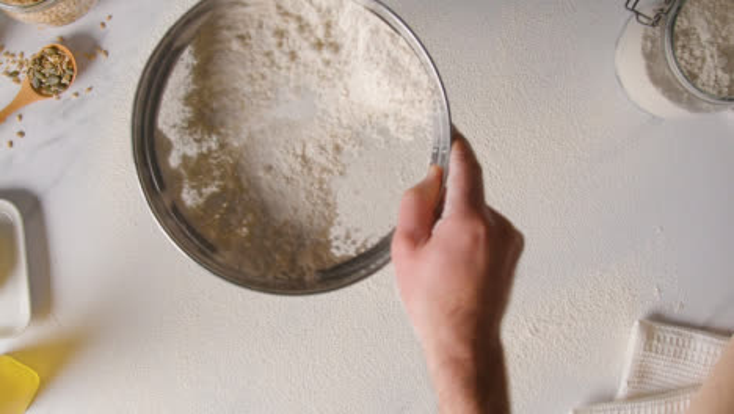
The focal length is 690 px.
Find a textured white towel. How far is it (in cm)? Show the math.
Pixel: (667, 359)
Opposite edges: (623, 374), (728, 339)
Apparent span = sqrt((728 - 623)^2 + (374 - 339)^2) = 111 px
Physical span ≈ 9.5 cm
Depth = focal length * physical span / apparent span = 690 * 9.5 / 111 = 59.1 cm
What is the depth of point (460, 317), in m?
0.471
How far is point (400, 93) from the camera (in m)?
0.518
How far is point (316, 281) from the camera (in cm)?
53.0
